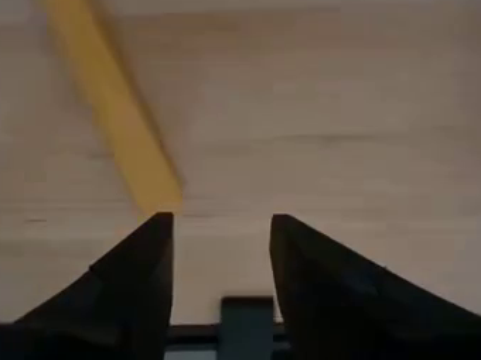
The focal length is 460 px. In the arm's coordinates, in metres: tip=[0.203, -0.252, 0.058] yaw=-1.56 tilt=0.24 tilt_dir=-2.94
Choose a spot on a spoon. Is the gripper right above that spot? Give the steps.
Spoon: pixel (101, 91)
Spot straight below the gripper: (205, 104)
Offset right in the image ≈ -0.036 m
Offset up in the image ≈ 0.008 m
Image right, in the arm's axes = (cos(yaw), sin(yaw)) = (cos(-1.56), sin(-1.56)) = (0.011, -1.000)
Image up, in the arm's axes = (-sin(yaw), cos(yaw)) = (1.000, 0.011)
Move = offset right × image right + offset up × image up = -0.036 × (0.011, -1.000) + 0.008 × (1.000, 0.011) = (0.008, 0.036) m
New position = tip + move = (0.203, -0.252) + (0.008, 0.036) = (0.211, -0.216) m
Length of the move = √(0.008² + 0.036²) = 0.037 m
Lined up (within 0.02 m)? 0.037 ≥ 0.02, so no
